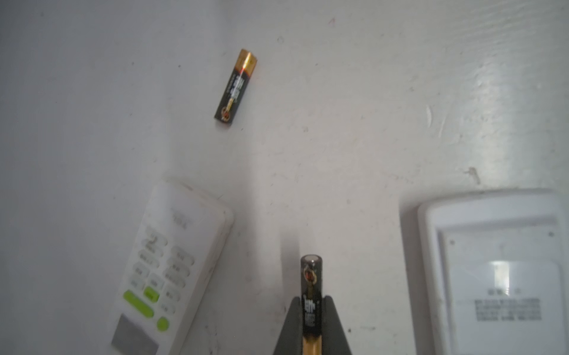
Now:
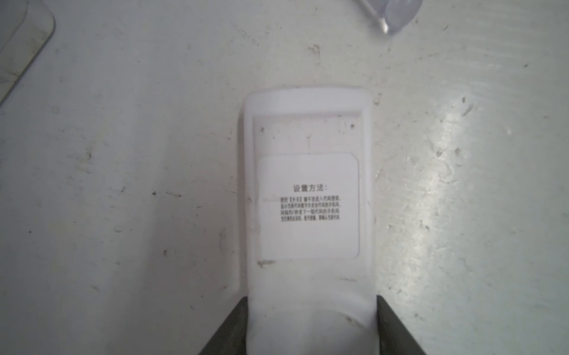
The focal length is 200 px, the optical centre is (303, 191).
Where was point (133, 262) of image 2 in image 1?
out of view
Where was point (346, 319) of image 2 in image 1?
out of view
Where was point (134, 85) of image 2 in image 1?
[307, 244]
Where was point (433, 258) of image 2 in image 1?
out of view
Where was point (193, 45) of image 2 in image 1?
[350, 198]
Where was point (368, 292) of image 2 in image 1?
out of view
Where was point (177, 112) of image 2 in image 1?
[351, 257]
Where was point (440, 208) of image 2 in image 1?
out of view
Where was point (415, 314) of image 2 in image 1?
out of view
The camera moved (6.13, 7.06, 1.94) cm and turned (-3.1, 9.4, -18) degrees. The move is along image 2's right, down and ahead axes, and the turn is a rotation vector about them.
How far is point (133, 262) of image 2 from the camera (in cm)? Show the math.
In image 1: out of view, so can't triangulate
Depth ≈ 10.7 cm
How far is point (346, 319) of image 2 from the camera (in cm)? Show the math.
In image 1: out of view, so can't triangulate
Depth ≈ 7.7 cm
